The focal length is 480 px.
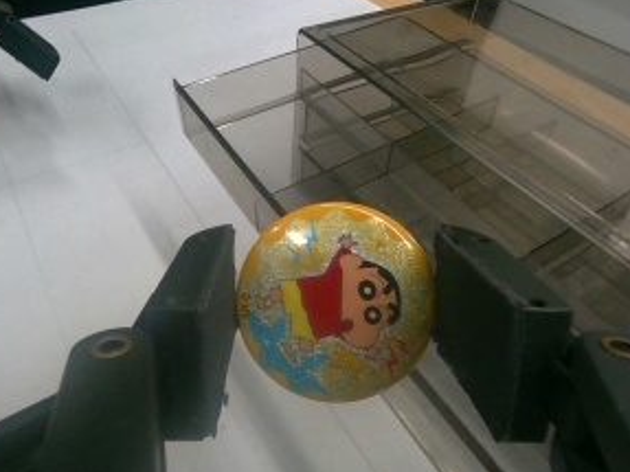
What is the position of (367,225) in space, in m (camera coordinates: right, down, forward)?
(0.010, -0.002, 0.089)

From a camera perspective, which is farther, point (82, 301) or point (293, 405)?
point (82, 301)

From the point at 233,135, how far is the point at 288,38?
0.836 feet

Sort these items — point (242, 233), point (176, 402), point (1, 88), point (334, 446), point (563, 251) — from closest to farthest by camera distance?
1. point (176, 402)
2. point (563, 251)
3. point (334, 446)
4. point (242, 233)
5. point (1, 88)

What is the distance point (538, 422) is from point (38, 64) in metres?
0.367

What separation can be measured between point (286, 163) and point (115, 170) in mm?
122

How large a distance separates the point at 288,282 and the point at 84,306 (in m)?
0.194

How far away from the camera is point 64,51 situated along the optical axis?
41.1cm

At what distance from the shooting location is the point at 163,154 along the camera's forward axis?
32.5cm

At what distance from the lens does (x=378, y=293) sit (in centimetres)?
8.6

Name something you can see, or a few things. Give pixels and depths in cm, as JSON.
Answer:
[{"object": "round yellow cartoon badge", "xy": [334, 301], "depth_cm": 8.5}]

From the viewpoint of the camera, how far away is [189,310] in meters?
0.070

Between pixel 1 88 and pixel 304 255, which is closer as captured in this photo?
pixel 304 255

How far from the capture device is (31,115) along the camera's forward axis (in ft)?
1.135

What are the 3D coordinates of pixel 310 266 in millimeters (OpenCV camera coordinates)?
(-1, 6, 86)

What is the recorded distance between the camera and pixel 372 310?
0.086 metres

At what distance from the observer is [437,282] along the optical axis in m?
0.092

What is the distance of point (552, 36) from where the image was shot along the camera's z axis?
0.836ft
